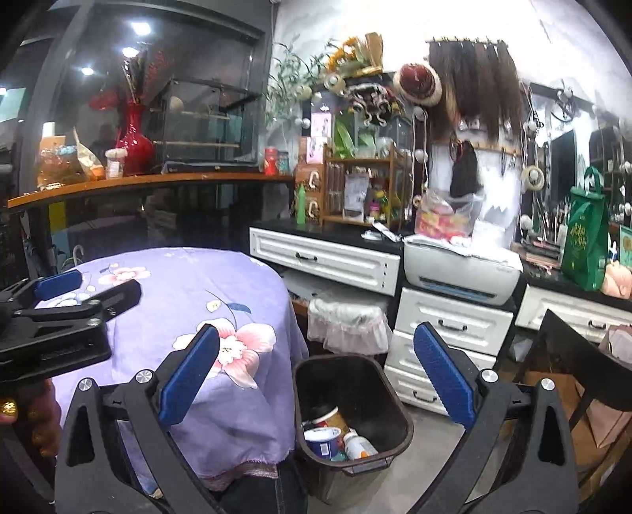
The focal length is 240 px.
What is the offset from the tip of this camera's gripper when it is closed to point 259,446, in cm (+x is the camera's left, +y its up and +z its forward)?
(8.3, -24.0, 13.5)

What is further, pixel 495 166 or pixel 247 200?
pixel 247 200

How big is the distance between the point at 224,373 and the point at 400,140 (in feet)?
3.885

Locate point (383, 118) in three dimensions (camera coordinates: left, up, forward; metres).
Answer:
(-0.337, 0.683, 1.046)

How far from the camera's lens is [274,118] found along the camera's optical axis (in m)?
1.456

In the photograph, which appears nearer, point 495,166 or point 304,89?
point 495,166

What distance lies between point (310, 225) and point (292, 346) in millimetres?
732

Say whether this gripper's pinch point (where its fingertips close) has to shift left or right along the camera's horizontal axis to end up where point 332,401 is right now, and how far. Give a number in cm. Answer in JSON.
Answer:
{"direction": "right", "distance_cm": 4.3}

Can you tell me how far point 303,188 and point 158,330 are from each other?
99.6 cm

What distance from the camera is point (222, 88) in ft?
3.351

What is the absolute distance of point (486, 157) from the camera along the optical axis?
0.861 metres

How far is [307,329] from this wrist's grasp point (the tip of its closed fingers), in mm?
987

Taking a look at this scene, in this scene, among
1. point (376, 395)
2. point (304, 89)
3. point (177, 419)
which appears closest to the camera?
point (177, 419)

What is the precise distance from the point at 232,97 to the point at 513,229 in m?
1.757

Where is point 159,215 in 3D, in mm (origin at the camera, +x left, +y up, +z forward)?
(1591, 408, 2077)

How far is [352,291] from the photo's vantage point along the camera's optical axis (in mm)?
1121

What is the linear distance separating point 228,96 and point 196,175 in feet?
2.417

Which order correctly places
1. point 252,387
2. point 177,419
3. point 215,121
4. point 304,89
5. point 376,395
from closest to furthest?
1. point 177,419
2. point 252,387
3. point 376,395
4. point 304,89
5. point 215,121

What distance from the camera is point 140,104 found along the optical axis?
810mm

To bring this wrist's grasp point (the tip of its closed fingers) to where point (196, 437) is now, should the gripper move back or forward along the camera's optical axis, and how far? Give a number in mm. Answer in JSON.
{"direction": "forward", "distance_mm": 73}

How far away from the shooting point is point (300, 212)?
1214 millimetres

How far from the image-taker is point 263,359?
1.049 ft

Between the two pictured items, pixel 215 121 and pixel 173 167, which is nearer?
pixel 173 167

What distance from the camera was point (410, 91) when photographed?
2.753 feet

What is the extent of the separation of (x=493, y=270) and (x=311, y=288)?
2.787ft

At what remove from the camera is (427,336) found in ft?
0.322

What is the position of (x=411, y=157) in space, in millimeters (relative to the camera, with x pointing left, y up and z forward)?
(-449, 461, 1018)
